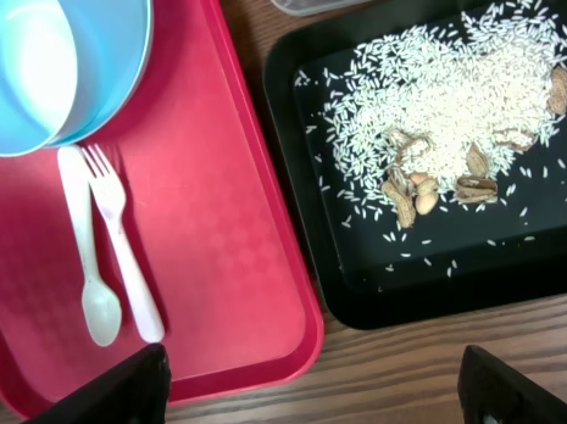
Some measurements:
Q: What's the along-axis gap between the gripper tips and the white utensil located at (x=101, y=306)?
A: about 18.1 cm
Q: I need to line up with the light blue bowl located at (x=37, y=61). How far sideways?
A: 20.2 cm left
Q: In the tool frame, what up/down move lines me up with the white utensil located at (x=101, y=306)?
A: 12.2 cm down
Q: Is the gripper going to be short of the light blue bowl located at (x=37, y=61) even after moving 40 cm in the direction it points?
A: nope
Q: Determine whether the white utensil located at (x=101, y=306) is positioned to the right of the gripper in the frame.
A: nope
